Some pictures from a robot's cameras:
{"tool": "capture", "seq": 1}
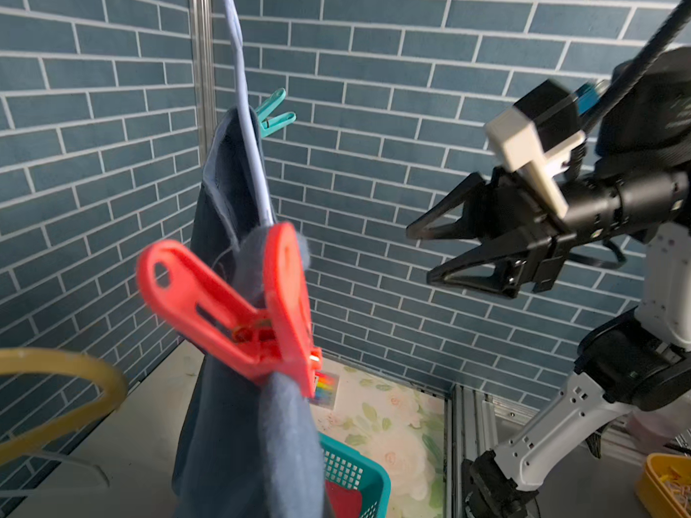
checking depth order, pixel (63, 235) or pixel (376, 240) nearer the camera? Pixel (63, 235)
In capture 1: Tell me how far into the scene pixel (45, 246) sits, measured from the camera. 18.0 inches
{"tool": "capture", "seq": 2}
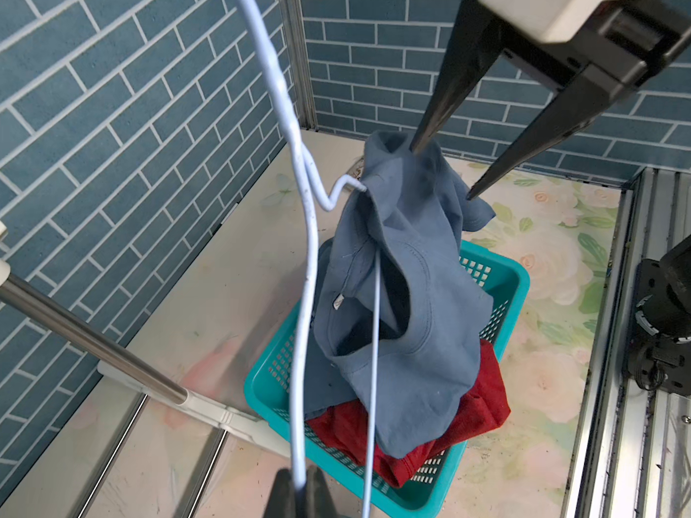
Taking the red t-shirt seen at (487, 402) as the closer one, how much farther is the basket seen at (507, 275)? 4.9 inches
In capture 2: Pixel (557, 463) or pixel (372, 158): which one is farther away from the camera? Pixel (557, 463)
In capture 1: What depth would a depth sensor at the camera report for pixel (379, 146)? 28.5 inches
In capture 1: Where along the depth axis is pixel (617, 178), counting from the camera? 12.4 inches
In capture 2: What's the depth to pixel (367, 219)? 10.3 inches
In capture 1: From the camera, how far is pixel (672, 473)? 30.3 inches
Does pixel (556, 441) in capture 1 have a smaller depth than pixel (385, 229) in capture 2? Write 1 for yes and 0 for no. 0
